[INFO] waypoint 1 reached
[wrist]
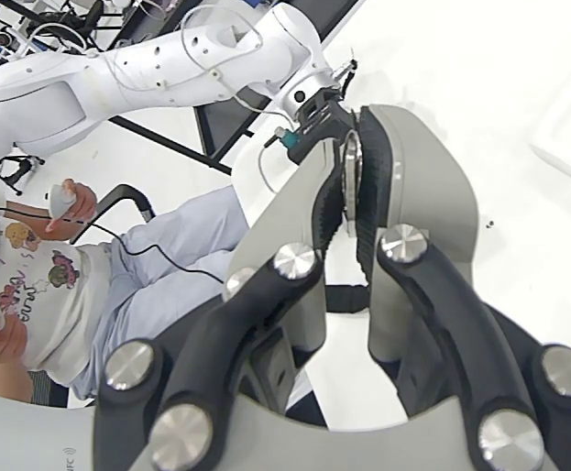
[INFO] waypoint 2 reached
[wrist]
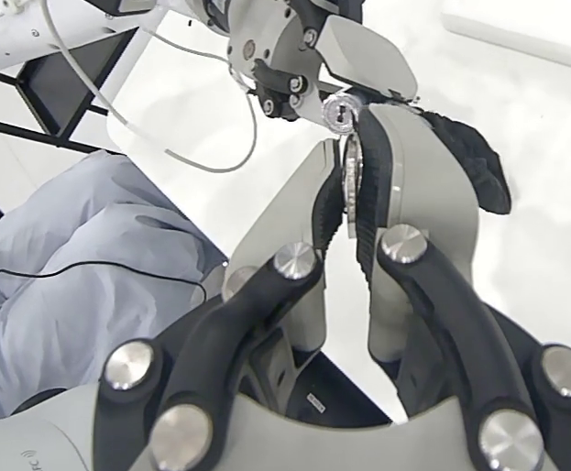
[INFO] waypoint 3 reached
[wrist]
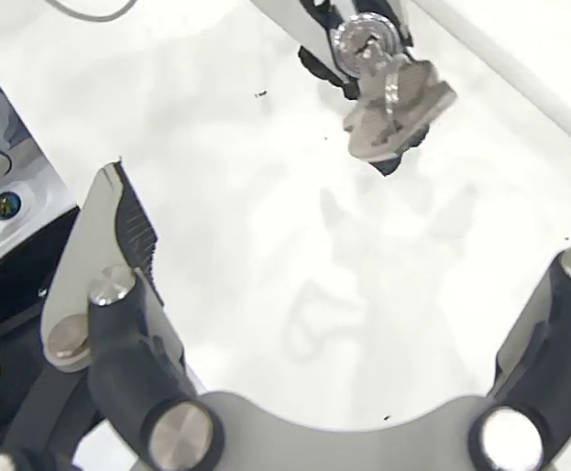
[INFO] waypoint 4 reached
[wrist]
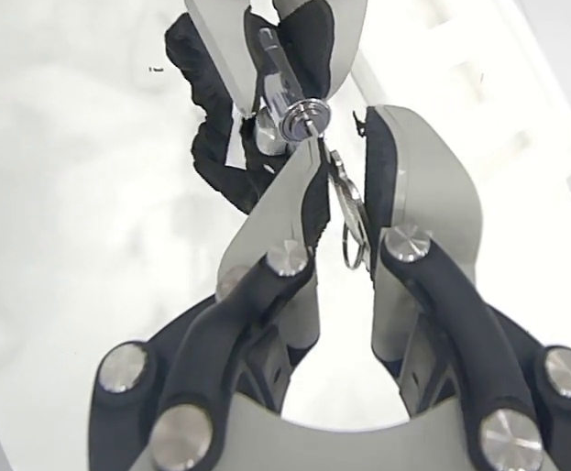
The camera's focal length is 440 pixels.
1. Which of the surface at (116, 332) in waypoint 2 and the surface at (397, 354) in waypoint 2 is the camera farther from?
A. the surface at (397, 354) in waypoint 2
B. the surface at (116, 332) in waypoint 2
B
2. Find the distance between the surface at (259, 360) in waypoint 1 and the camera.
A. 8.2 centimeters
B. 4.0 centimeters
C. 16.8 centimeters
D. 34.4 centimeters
A
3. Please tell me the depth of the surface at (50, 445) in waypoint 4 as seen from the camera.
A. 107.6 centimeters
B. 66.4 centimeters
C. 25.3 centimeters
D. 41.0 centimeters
D
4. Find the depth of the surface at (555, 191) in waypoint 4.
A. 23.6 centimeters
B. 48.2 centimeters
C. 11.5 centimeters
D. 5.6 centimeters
B
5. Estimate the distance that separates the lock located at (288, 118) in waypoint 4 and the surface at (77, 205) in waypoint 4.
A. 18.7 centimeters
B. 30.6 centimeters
B
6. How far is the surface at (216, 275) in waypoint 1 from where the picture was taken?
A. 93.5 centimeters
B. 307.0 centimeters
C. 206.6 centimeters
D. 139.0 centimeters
A
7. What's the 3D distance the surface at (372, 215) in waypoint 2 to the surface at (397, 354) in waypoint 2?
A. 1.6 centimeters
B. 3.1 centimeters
B
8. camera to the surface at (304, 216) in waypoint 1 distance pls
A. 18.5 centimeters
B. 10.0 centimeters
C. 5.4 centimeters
B
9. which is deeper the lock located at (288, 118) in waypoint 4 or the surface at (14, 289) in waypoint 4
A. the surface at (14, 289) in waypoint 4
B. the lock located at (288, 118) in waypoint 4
A
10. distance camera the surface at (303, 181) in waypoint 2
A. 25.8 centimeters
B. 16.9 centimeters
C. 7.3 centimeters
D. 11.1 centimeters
D
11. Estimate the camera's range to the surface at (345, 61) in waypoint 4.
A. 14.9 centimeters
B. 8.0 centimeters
A
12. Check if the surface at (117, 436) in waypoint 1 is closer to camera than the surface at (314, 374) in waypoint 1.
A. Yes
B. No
A
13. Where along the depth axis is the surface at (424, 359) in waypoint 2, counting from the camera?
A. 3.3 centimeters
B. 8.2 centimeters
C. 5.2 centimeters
B
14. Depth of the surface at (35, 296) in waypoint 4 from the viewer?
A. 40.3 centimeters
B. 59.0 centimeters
A
